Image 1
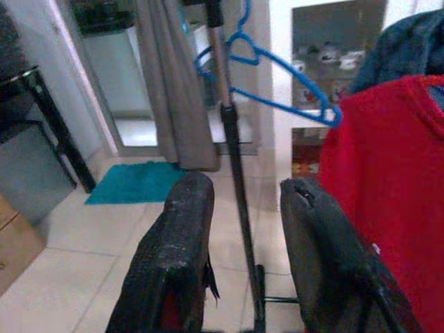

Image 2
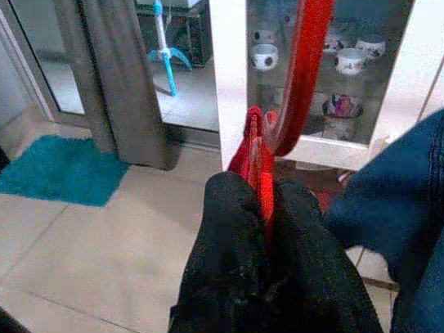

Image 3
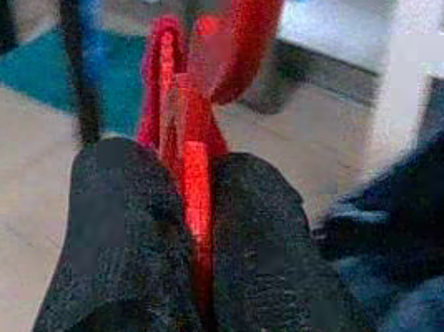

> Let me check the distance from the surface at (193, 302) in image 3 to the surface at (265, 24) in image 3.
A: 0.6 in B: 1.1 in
B
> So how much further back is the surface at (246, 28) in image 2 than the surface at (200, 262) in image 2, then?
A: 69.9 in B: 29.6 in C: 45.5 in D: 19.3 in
D
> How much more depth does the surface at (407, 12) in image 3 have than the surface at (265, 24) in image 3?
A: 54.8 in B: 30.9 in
B
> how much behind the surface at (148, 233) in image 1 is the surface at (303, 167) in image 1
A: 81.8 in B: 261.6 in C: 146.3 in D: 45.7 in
D
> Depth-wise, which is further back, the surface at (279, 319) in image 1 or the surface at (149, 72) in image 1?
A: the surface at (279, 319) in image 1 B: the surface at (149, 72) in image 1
B
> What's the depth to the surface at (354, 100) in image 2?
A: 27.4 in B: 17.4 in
A
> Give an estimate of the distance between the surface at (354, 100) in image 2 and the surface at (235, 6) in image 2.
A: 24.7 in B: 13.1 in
B
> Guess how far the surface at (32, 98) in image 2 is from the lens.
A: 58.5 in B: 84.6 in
A
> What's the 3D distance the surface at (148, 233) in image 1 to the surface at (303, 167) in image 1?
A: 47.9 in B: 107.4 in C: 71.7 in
A
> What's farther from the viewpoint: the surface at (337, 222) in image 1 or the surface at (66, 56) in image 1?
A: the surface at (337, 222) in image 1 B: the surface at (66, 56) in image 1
B
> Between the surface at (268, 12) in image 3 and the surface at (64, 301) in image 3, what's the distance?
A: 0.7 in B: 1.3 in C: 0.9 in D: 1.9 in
B
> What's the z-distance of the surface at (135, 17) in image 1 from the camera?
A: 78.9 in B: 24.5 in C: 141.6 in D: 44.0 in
D
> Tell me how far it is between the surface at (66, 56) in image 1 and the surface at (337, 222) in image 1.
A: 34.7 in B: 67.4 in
B
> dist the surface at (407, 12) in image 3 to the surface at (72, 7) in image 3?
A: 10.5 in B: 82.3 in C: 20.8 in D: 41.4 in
C
